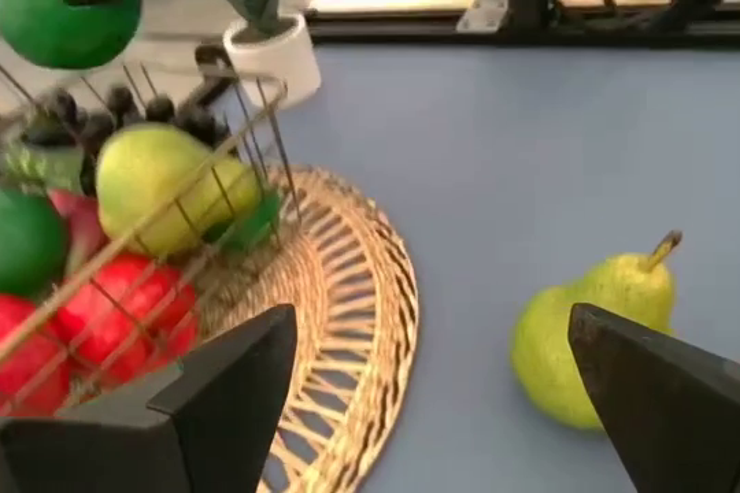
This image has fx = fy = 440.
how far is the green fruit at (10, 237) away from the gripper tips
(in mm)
268 millimetres
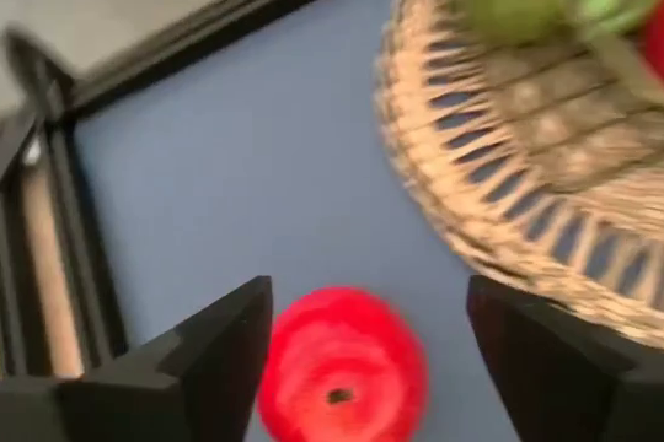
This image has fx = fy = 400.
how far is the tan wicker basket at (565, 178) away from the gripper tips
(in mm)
166 millimetres
